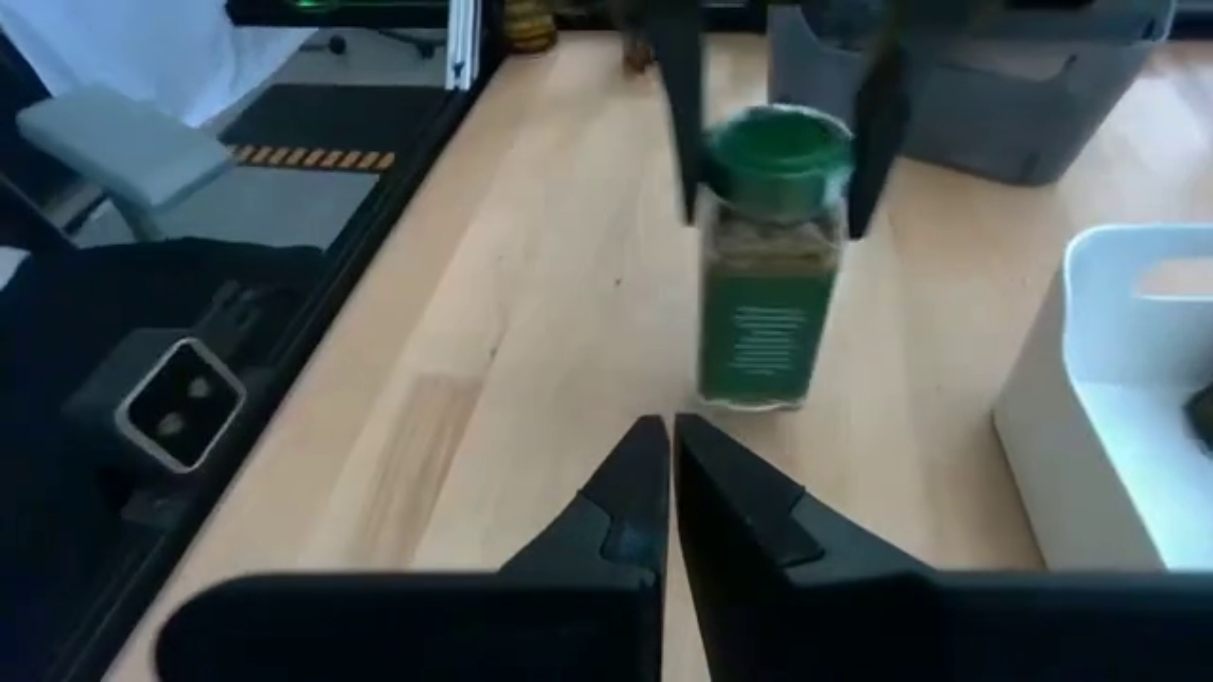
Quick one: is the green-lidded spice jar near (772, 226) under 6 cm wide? Yes.
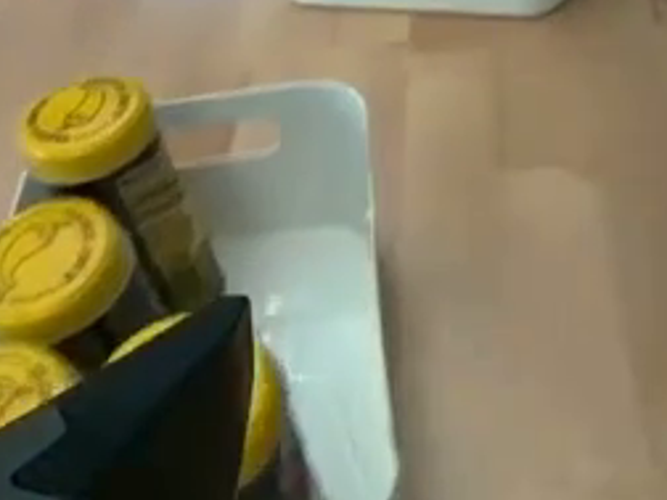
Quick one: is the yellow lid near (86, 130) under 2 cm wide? No.
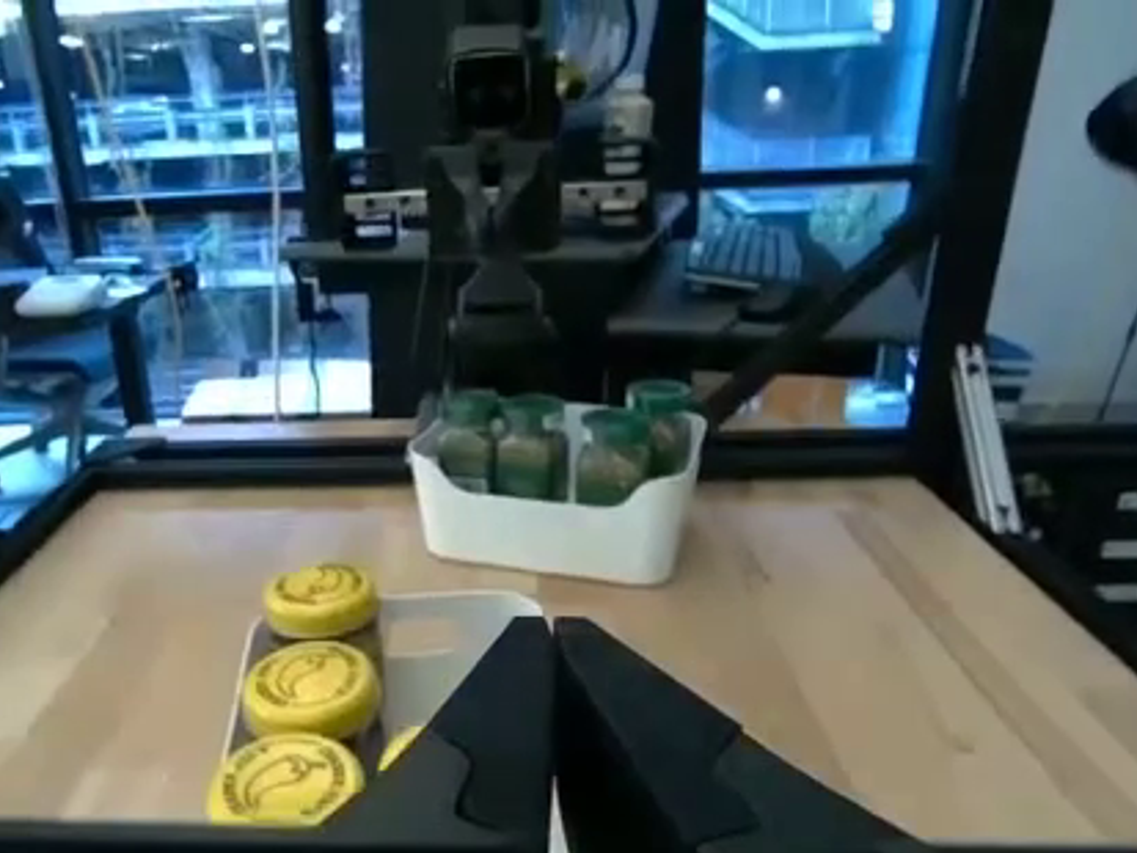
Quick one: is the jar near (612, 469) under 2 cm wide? No.
